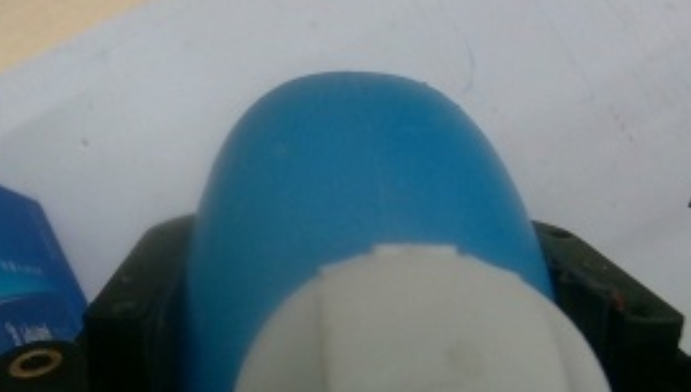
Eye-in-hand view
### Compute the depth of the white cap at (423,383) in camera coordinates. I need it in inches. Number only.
2.1

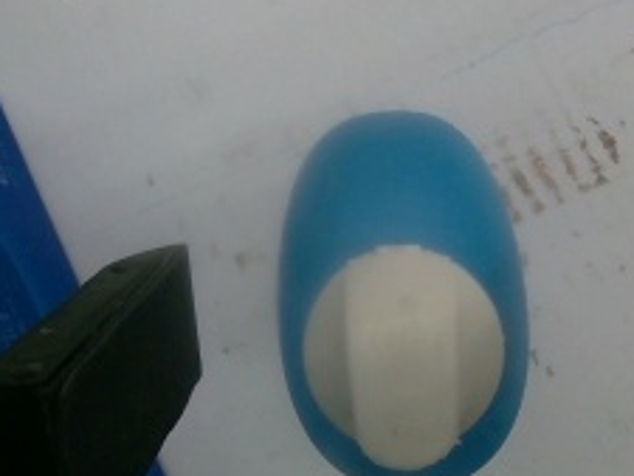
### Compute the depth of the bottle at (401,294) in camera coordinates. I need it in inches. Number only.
3.7

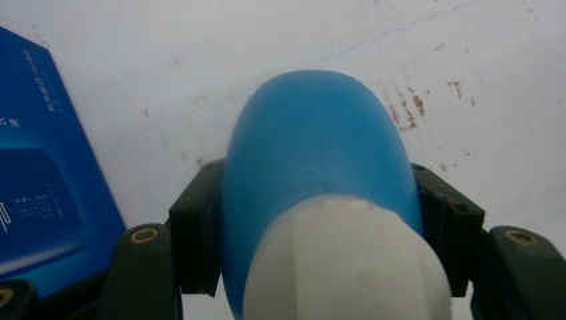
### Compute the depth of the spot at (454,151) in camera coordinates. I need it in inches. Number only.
9.2

